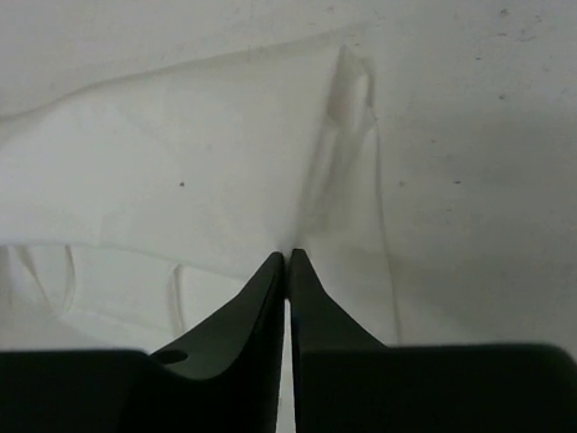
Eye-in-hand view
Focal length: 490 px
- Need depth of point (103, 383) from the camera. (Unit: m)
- Somewhere near 0.033 meters.
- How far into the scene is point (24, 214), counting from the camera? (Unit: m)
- Point (24, 214) sits about 0.290 meters away.
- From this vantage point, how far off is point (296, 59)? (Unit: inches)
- Looks like 7.1 inches.
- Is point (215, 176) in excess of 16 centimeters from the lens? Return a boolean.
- true
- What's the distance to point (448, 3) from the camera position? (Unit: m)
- The camera is 0.141 meters from point (448, 3).
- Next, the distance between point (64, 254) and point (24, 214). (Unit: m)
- roughly 0.055 meters
